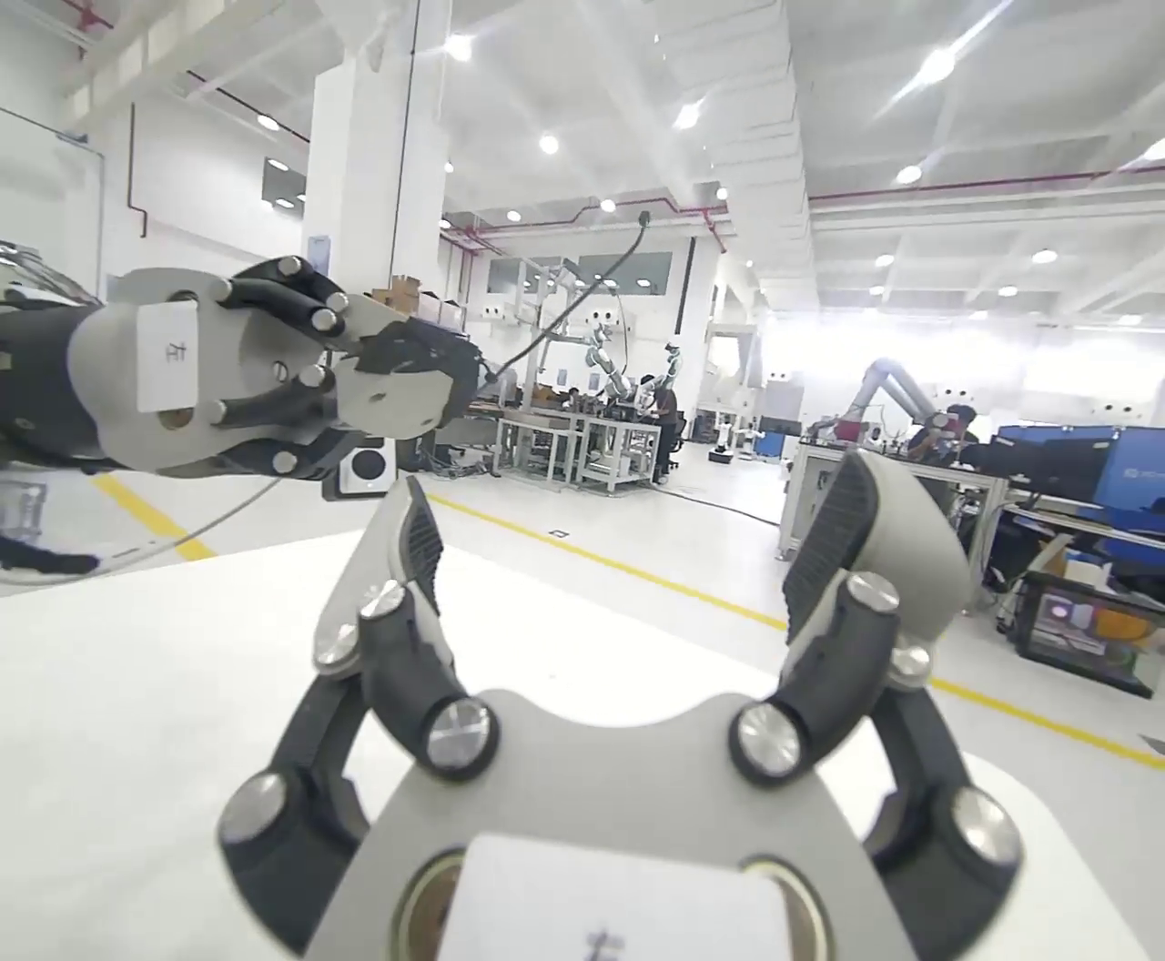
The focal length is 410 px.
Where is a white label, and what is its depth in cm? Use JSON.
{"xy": [167, 328], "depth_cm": 13.9}
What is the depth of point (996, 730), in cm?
152.6
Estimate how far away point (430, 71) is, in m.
4.05
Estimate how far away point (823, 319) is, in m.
6.43
